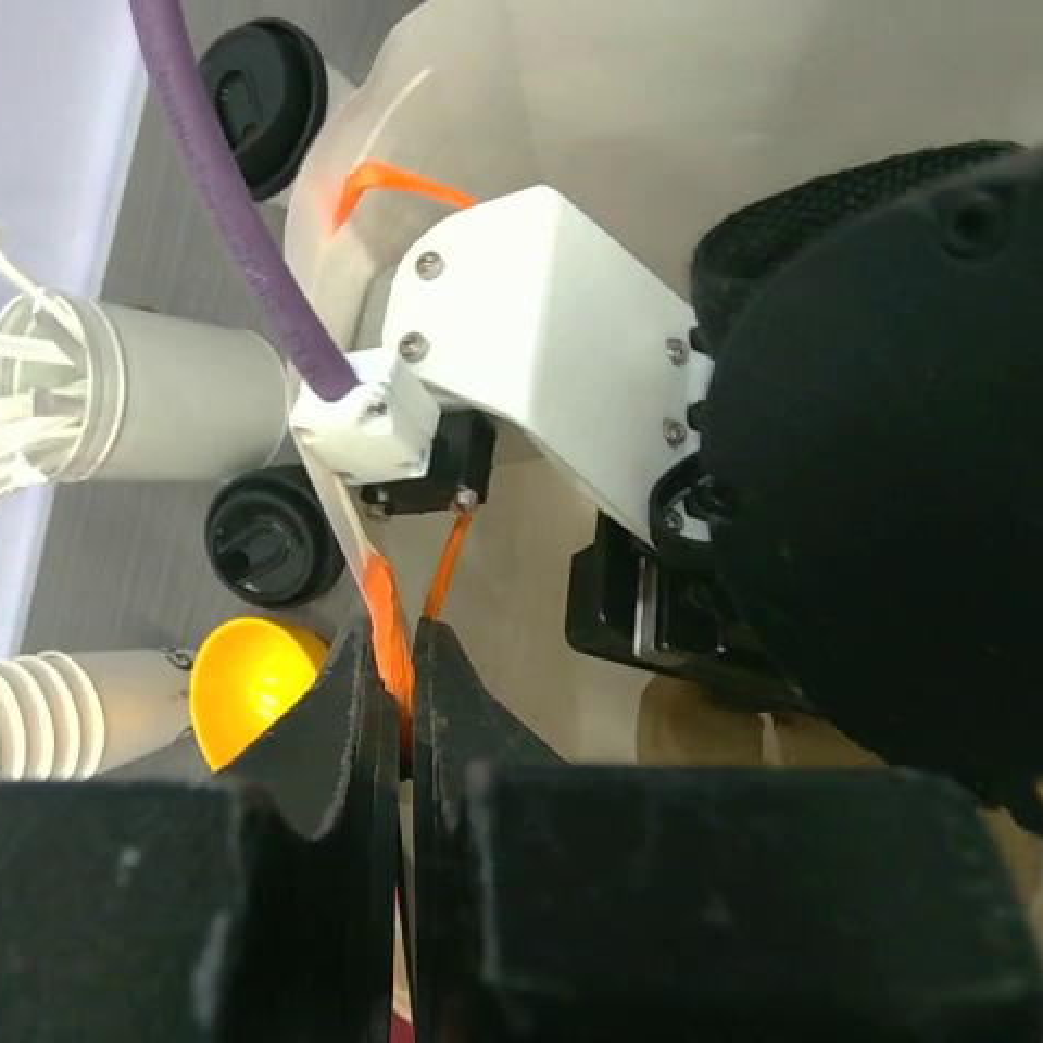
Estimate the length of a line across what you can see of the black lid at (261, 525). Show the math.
Physical size ≈ 8.4 cm
Endpoints: (241, 479), (297, 604)
Size in the image = √((297 − 241)² + (604 − 479)²) = 137 px
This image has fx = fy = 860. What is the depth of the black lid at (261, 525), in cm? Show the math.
Distance = focal length × physical size / size in the image = 860 × 8.4 / 137 = 52.7 cm
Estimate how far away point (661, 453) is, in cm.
17.3
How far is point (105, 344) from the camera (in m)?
0.453
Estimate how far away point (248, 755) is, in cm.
8.4
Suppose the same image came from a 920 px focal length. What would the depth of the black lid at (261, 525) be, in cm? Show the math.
Distance = focal length × physical size / size in the image = 920 × 8.4 / 137 = 56.4 cm
